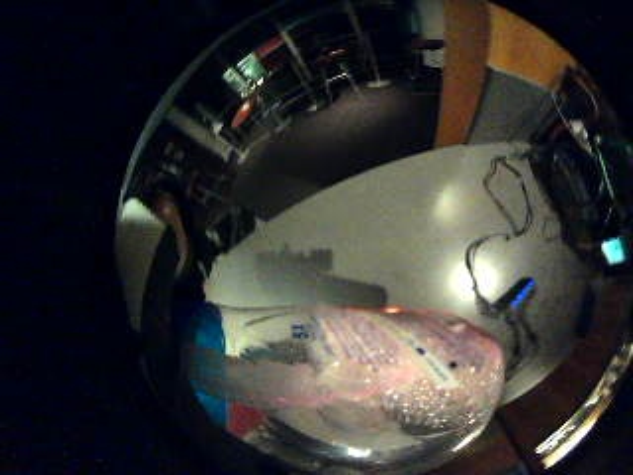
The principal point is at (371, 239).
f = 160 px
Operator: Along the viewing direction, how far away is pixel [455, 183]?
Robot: about 274 millimeters
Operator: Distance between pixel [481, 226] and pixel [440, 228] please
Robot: about 81 millimeters
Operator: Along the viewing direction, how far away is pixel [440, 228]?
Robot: about 271 millimeters
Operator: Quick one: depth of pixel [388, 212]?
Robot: about 304 millimeters
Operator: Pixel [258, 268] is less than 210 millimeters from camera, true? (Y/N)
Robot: N
